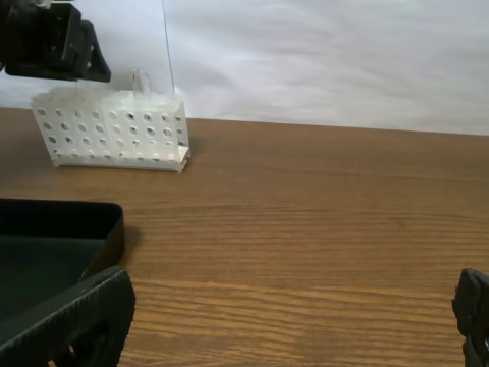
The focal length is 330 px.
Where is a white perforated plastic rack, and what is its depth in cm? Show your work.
Pixel: (107, 127)
Opposite edges: (39, 125), (186, 132)
Size in the image = sqrt((186 - 39)^2 + (132 - 125)^2) = 147 px
Actual size ≈ 18.7 cm
Distance = focal length * actual size / size in the image = 330 * 18.7 / 147 = 42.0 cm
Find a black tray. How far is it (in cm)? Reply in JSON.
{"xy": [42, 243], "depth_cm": 33.4}
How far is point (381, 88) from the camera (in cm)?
59.4
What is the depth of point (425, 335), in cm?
27.6
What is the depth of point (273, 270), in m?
0.33
